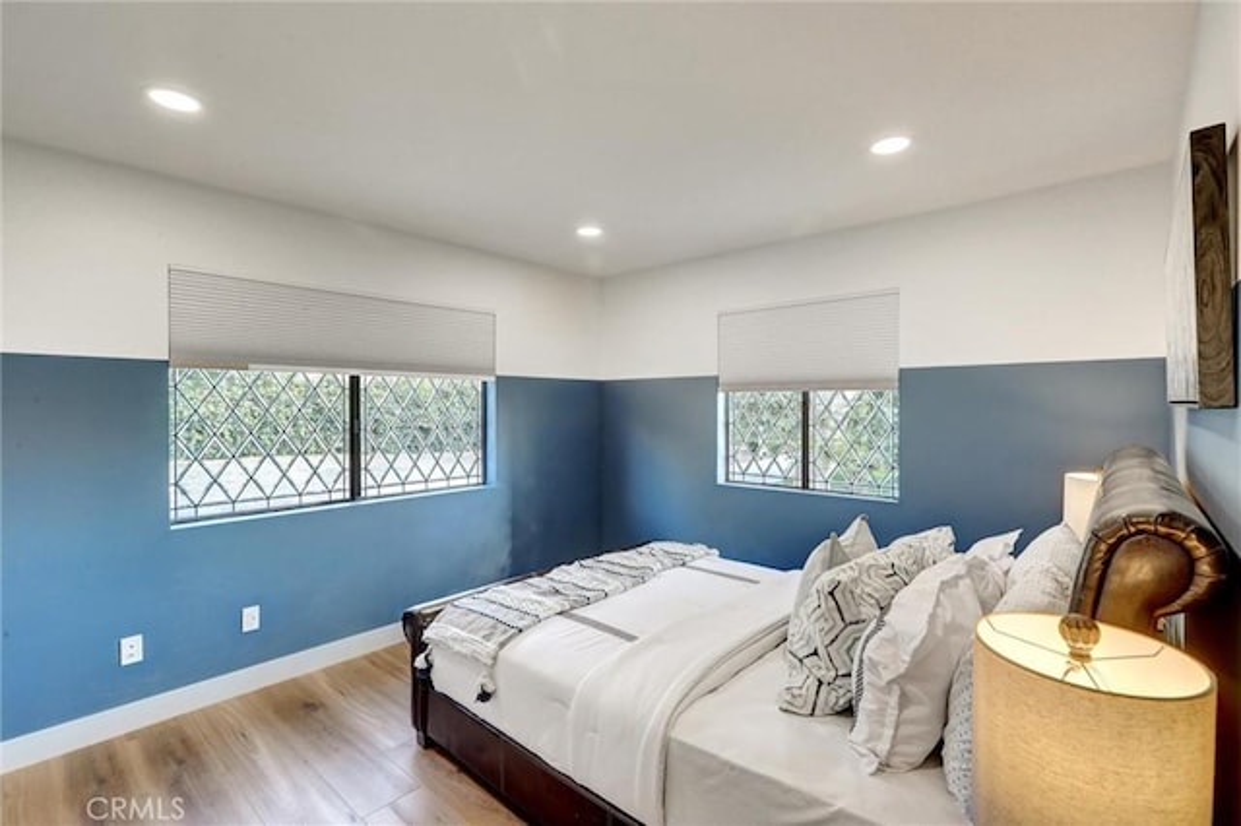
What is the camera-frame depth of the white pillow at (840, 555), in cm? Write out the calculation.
Edges: (793, 602), (875, 539)
True size across the view ~ 34.4 cm
Size in pixels = sqrt((875 - 793)**2 + (602 - 539)**2) = 103 px
Focal length ~ 580 px
Distance from the camera = focal length * true size / size in pixels = 580 * 34.4 / 103 = 193.7 cm
